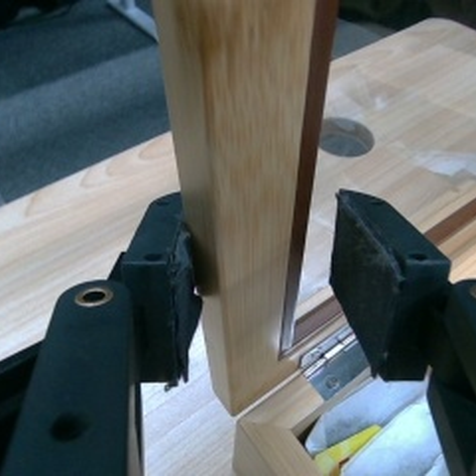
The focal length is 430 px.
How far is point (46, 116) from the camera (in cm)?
140.9
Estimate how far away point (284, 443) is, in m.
0.132
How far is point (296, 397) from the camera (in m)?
0.141
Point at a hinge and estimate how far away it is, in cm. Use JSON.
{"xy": [334, 361], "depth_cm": 14.9}
